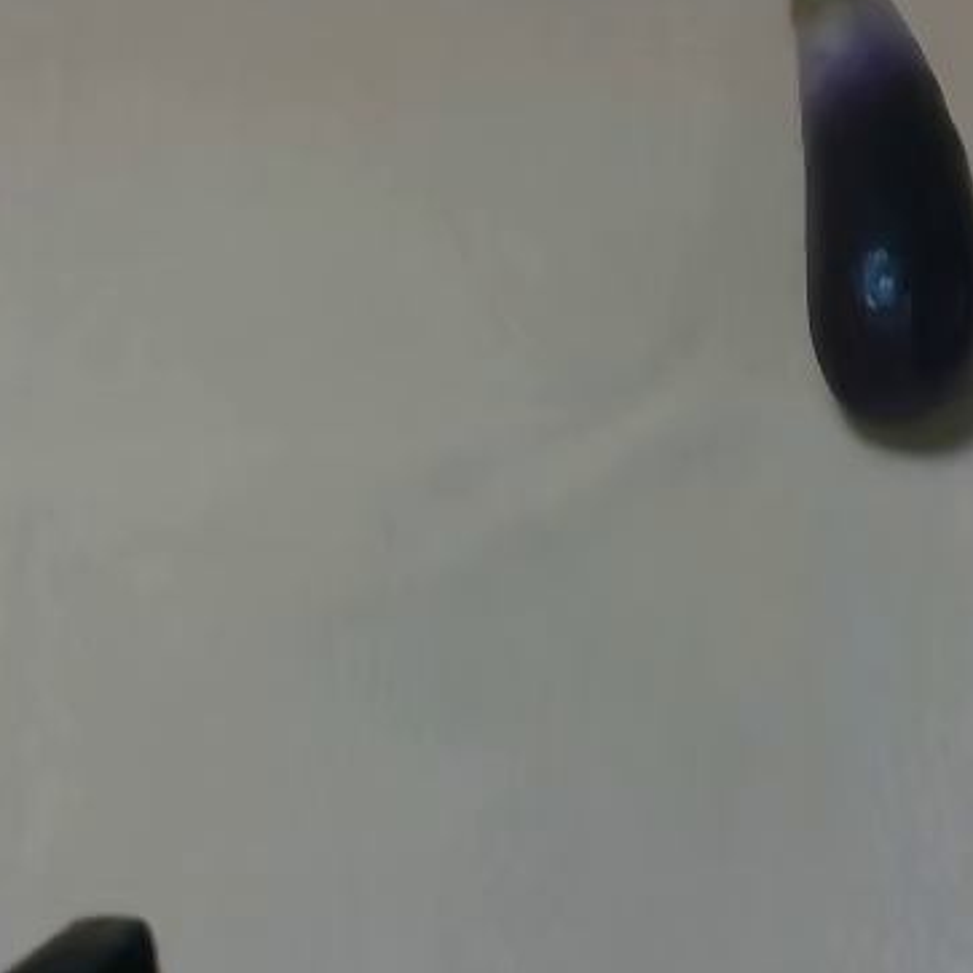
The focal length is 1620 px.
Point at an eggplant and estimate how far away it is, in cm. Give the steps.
Position in the image: (893, 221)
Endpoints: (807, 200), (970, 191)
Size in the image = √((970 − 807)² + (200 − 191)²) = 163 px
Real size ≈ 3.6 cm
Distance = focal length × real size ÷ size in the image = 1620 × 3.6 ÷ 163 = 35.8 cm
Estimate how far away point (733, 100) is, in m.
0.439
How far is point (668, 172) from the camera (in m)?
0.427
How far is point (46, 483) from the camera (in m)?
0.378
